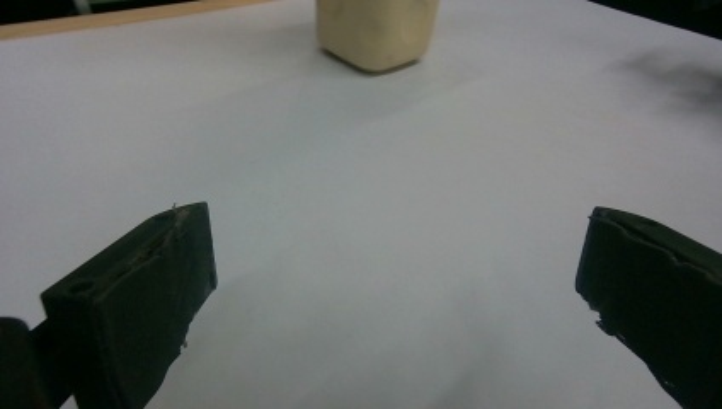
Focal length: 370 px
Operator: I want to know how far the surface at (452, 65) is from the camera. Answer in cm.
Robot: 33.9 cm
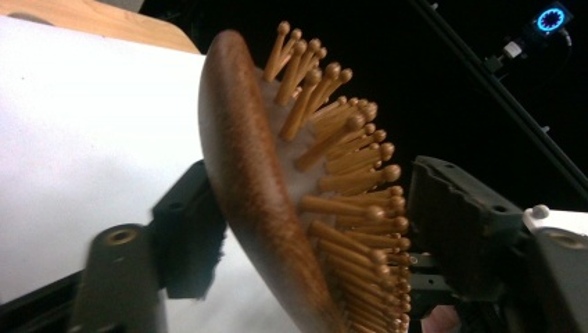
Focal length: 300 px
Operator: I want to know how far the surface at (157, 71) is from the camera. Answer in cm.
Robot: 35.9 cm
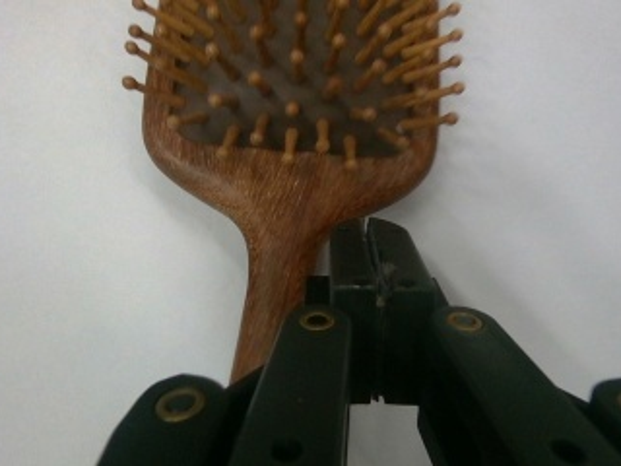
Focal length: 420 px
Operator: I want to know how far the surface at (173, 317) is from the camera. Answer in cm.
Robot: 11.6 cm
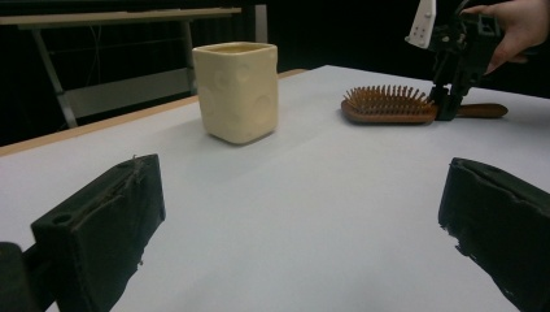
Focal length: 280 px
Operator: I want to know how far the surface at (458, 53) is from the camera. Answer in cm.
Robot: 37.0 cm
